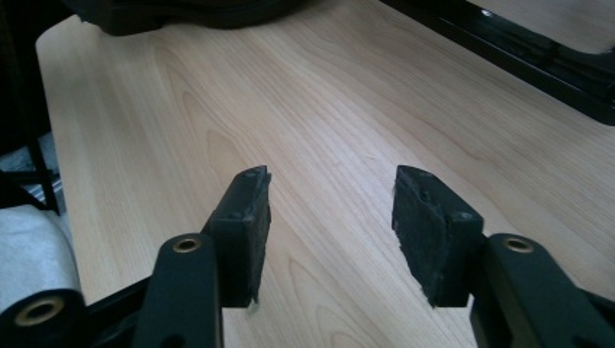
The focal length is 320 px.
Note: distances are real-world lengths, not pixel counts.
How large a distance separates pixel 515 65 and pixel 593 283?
141 millimetres

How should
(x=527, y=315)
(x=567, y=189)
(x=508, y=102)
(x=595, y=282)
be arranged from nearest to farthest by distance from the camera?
(x=527, y=315)
(x=595, y=282)
(x=567, y=189)
(x=508, y=102)

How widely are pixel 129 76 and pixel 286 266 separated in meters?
0.258

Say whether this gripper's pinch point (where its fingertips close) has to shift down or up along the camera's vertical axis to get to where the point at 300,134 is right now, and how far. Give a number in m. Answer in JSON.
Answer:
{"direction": "up", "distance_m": 0.035}

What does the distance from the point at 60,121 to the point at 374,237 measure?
1.037 ft

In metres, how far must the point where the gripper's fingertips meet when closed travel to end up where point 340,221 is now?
0.083

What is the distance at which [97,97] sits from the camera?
0.308 metres

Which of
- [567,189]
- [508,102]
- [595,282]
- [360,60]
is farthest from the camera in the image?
[360,60]

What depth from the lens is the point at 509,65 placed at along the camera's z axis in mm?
215

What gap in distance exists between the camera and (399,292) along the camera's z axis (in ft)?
0.542

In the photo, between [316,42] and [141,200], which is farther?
[316,42]

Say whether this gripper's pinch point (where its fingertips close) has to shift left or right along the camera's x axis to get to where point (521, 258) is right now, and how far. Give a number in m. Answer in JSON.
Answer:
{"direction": "right", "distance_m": 0.034}

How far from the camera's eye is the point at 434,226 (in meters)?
0.075

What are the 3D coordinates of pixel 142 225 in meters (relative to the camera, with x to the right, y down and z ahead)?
(-0.116, 0.037, 0.222)

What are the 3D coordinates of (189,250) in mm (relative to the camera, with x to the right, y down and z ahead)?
(-25, 16, 67)

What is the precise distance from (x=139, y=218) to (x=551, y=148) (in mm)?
272

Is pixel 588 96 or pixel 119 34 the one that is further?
pixel 119 34

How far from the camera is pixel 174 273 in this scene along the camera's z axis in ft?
0.198

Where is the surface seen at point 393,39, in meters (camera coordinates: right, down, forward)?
(0.071, -0.110, 0.258)

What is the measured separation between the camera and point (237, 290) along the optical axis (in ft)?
0.246

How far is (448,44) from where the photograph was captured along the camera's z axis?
0.243m

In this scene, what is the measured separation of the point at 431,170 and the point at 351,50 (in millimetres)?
128

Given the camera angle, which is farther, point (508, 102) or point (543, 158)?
point (508, 102)

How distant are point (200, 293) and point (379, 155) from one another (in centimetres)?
16.9

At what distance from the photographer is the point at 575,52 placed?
7.87 inches

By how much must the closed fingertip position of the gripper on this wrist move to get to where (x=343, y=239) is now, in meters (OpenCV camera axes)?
(0.013, 0.032, 0.073)

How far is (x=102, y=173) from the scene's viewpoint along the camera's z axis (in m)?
0.256
